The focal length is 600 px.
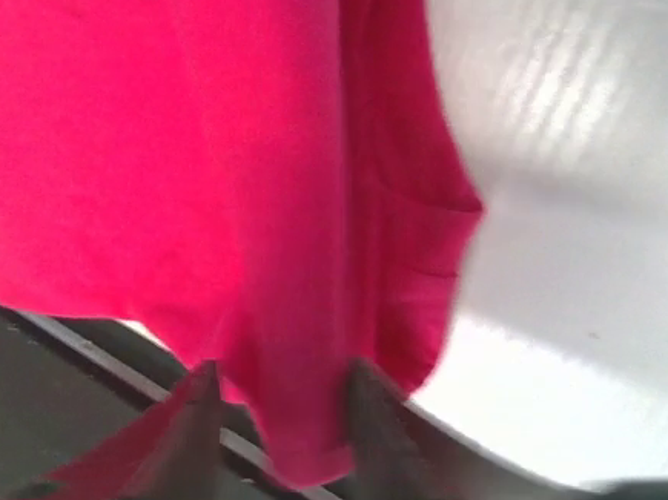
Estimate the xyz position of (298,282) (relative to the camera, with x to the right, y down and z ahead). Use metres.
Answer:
(-0.010, 0.009, 0.160)

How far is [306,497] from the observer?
0.243 meters

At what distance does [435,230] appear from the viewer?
0.590 feet

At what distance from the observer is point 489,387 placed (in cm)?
19.3

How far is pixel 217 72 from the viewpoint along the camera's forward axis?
0.151m

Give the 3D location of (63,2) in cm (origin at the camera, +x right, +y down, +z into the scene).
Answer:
(-8.9, -8.2, 19.7)

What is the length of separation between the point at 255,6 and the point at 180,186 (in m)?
0.075

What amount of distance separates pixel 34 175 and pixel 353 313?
13.4cm

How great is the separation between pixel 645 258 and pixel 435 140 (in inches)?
2.53

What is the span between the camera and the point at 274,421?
16.2cm

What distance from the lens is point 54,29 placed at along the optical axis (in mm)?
201

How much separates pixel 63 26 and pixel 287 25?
97 millimetres

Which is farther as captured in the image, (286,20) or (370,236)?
(370,236)

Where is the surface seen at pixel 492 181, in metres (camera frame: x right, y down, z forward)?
(0.045, -0.020, 0.180)

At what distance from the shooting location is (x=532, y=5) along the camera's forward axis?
0.167 metres

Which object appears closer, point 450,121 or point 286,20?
point 286,20

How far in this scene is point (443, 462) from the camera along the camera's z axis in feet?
0.270

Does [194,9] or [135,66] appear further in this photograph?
[135,66]

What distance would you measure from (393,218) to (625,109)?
0.065 metres

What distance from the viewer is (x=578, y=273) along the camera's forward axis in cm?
17.4

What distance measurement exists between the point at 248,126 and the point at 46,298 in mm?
131
